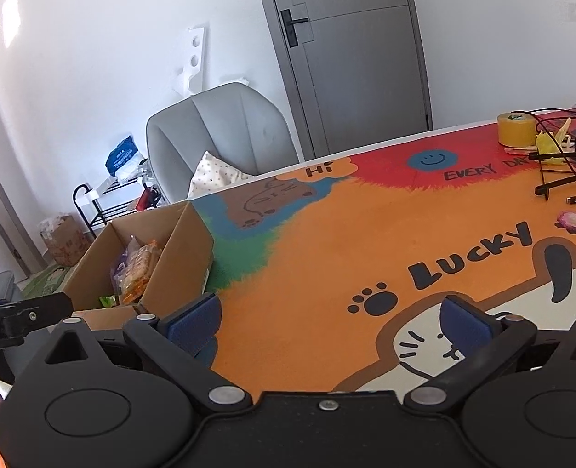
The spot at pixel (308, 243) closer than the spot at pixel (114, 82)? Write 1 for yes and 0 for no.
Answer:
1
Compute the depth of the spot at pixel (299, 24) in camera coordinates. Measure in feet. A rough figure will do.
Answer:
The picture puts the spot at pixel (299, 24) at a depth of 5 ft.
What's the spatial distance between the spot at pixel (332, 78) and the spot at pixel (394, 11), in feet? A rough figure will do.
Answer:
The distance separating the spot at pixel (332, 78) and the spot at pixel (394, 11) is roughly 2 ft.
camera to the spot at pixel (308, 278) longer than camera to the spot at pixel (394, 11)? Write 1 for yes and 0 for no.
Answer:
0
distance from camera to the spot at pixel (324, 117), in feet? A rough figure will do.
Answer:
The depth of the spot at pixel (324, 117) is 6 ft.
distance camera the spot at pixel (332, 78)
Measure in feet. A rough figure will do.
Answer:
The picture puts the spot at pixel (332, 78) at a depth of 6 ft.
